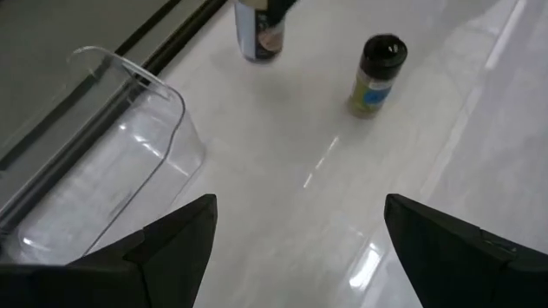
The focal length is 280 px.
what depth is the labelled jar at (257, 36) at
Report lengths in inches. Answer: 13.0
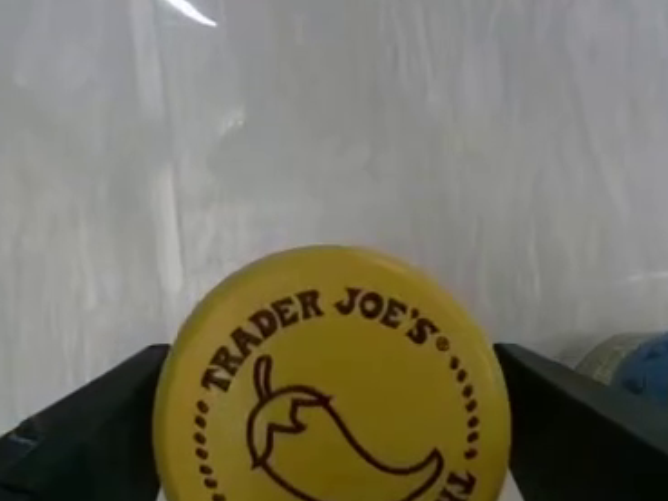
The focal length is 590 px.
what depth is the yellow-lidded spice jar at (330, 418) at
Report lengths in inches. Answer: 3.0
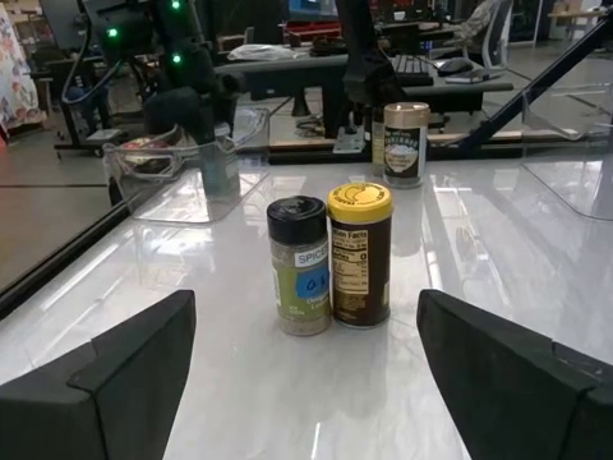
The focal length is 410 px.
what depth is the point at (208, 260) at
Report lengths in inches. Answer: 18.1
